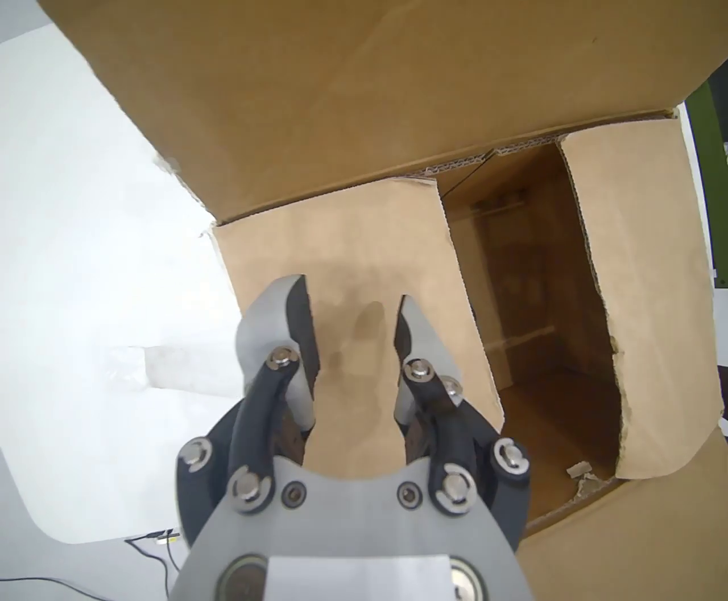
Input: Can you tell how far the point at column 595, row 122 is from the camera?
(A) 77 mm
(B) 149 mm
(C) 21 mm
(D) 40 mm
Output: (B) 149 mm
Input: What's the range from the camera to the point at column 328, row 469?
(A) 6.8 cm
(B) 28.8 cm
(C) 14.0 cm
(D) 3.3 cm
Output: (C) 14.0 cm
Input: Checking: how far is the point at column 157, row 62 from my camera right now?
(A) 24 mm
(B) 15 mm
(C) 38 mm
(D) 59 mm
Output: (D) 59 mm
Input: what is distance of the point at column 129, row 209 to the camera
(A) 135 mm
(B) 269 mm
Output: (B) 269 mm
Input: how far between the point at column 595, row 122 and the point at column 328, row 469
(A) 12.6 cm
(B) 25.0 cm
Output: (B) 25.0 cm
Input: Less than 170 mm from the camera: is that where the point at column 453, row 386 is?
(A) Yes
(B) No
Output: (A) Yes
